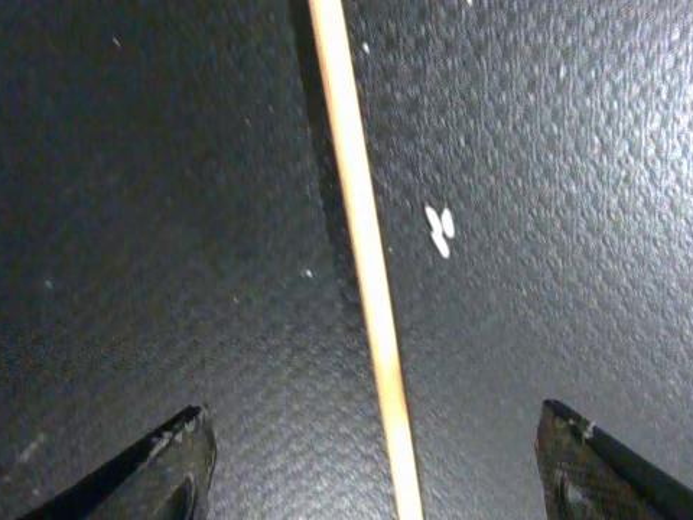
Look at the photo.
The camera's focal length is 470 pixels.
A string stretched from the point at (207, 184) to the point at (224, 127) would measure 1.4cm.
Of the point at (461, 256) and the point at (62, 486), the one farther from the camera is the point at (62, 486).
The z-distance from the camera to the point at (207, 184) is 11.7cm.
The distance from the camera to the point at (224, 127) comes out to 11.3cm.
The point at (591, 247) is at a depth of 11.6cm.
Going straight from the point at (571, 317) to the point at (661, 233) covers 3.1cm.
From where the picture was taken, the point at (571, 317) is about 12.1cm away.
